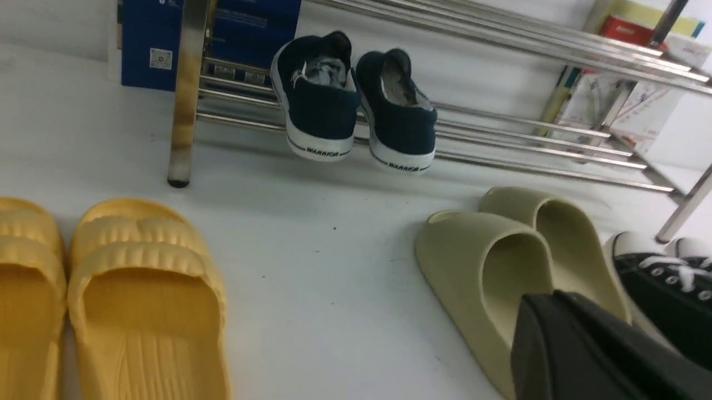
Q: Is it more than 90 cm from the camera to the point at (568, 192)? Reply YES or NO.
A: NO
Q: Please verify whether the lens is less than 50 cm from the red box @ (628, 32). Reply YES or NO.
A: NO
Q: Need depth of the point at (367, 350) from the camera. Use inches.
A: 15.7
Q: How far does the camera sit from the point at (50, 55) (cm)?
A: 65.6
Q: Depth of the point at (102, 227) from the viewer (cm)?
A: 36.4
